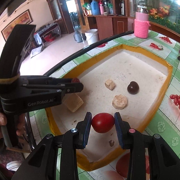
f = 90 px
The smooth red tomato at <103, 122> appears at a camera distance of 10 centimetres.
A grasp on the smooth red tomato at <103, 122> requires a jaw opening of about 3 centimetres.
